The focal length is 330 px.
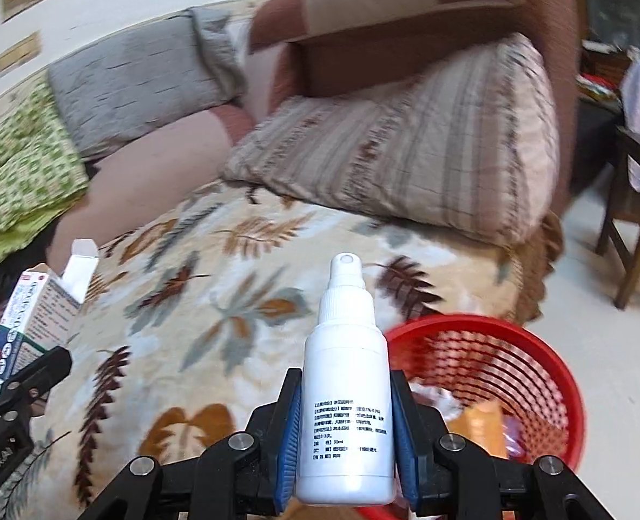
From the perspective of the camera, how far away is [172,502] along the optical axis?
5.8 centimetres

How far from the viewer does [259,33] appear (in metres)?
0.91

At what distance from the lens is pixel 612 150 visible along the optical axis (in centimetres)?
125.4

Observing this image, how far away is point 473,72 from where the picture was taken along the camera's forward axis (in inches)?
15.47

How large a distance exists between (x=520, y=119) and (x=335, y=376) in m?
0.39

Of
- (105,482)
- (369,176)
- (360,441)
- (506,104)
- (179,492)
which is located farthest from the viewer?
(369,176)

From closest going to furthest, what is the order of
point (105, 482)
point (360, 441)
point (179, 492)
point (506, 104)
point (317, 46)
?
point (179, 492), point (360, 441), point (105, 482), point (506, 104), point (317, 46)

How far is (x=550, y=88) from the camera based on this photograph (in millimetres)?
345

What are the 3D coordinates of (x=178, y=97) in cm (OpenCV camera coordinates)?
(-42.7, -49.4, 84.8)

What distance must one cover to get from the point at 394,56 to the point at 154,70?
675 mm

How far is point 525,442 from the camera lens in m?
0.23

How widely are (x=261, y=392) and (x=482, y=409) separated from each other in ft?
0.66

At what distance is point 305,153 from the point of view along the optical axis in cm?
65.6

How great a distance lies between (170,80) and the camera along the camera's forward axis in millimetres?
814

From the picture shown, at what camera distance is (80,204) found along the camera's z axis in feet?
2.25

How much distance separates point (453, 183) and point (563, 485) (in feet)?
1.23

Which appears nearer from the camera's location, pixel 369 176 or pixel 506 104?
pixel 506 104

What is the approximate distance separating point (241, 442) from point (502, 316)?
16.02 inches

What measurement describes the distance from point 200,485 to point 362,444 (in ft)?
0.15

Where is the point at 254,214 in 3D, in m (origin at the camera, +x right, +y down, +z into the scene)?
(-0.120, -0.084, 0.601)

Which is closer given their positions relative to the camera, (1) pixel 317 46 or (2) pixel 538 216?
(2) pixel 538 216

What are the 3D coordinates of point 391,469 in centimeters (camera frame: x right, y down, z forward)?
(2.0, 5.9, 8.0)

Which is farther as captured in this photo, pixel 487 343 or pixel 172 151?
pixel 172 151
